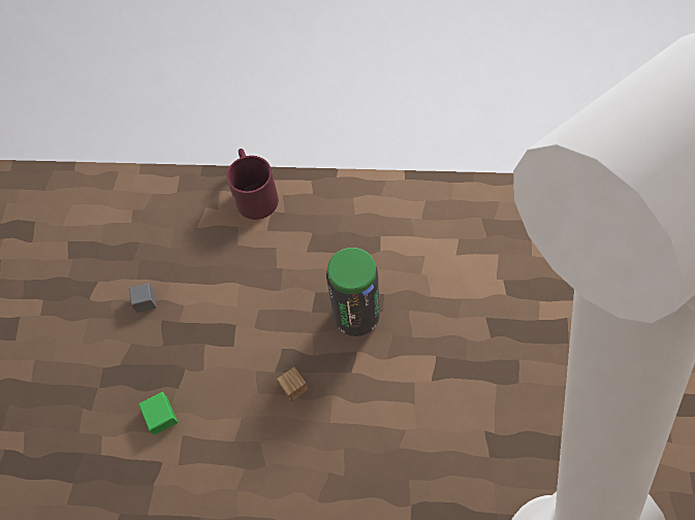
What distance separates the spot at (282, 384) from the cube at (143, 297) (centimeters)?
25.4 cm
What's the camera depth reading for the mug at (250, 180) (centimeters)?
118.3 cm
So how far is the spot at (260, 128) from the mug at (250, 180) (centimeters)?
105.6 cm
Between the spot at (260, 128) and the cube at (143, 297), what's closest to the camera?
the cube at (143, 297)
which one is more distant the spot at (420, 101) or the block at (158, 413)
the spot at (420, 101)
